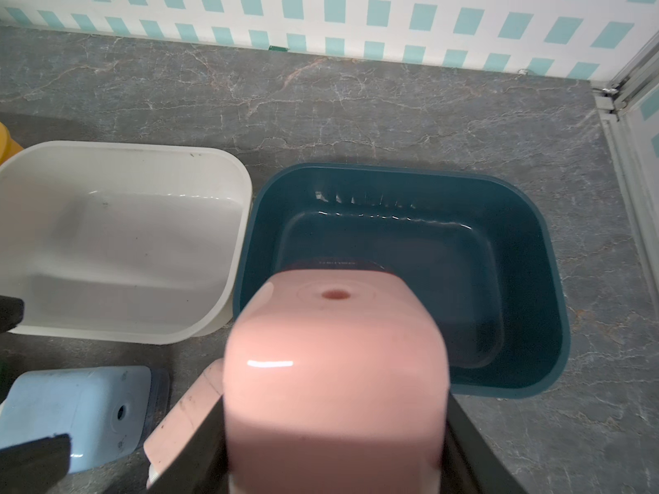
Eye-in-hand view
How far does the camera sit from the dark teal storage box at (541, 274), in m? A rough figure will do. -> Approx. 0.22 metres.
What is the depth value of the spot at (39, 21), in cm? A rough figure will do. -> Approx. 47 centimetres.
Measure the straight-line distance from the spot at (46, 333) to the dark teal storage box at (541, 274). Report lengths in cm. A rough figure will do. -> Approx. 38 centimetres.
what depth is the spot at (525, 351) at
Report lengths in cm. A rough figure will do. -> Approx. 23 centimetres.
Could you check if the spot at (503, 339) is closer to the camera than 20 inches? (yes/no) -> Yes.
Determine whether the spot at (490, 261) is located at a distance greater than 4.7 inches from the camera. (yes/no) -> Yes.
